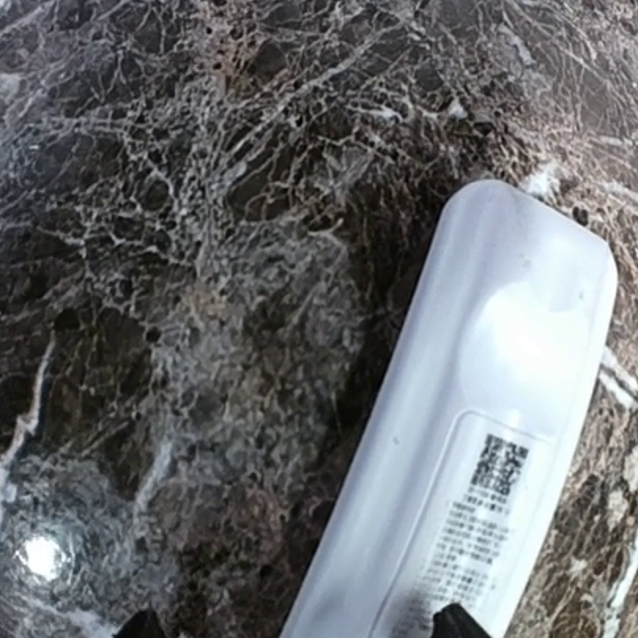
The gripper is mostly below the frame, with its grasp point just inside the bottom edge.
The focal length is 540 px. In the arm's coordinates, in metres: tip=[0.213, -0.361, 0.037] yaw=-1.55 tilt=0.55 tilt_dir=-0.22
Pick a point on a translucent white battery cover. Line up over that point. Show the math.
Translucent white battery cover: at (456, 476)
Spot straight below the gripper: (292, 612)
Error right in the image: about 0.031 m
Error up in the image: about 0.029 m
Image right, in the arm's axes = (cos(yaw), sin(yaw)) = (cos(-1.55), sin(-1.55)) = (0.021, -1.000)
Image up, in the arm's axes = (-sin(yaw), cos(yaw)) = (1.000, 0.021)
Move = error right * image right + error up * image up = 0.031 * (0.021, -1.000) + 0.029 * (1.000, 0.021) = (0.030, -0.030) m
New position = tip + move = (0.213, -0.361) + (0.030, -0.030) = (0.243, -0.391) m
Distance to move = sqrt(0.030^2 + (-0.030)^2) = 0.042 m
Lined up before the move (within 0.02 m)? 0.042 >= 0.02, so no
